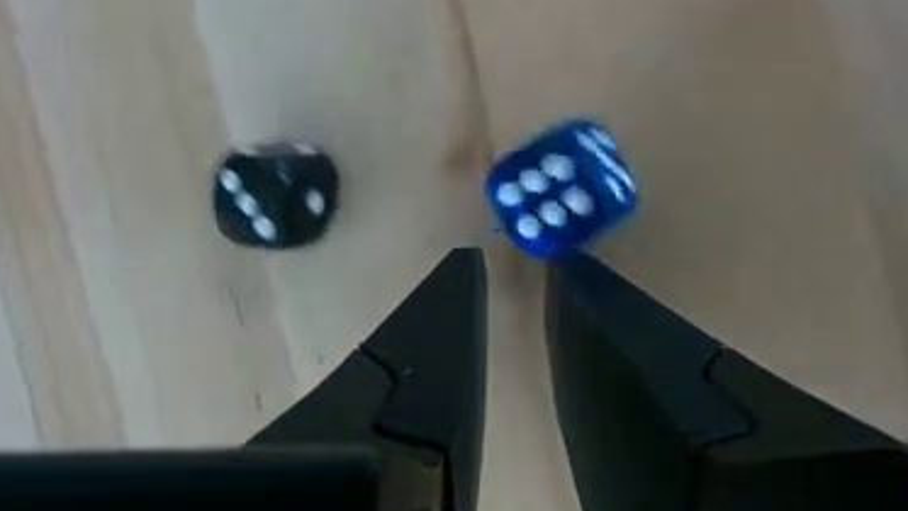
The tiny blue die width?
Approximately 1.7 cm.
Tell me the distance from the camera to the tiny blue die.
Approximately 9.9 cm.
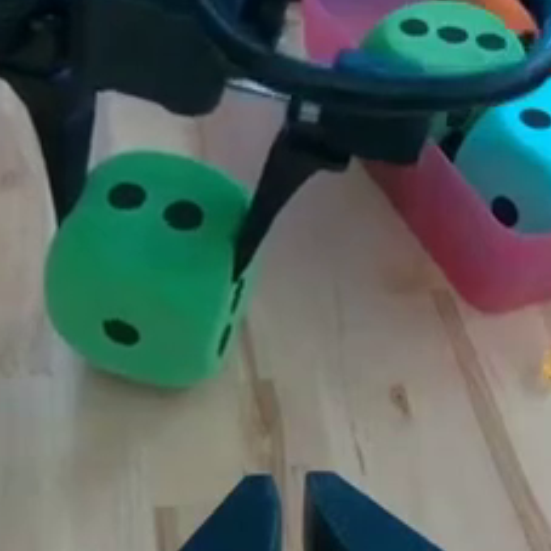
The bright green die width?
Approximately 8.2 cm.
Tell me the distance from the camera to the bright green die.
Approximately 32.9 cm.
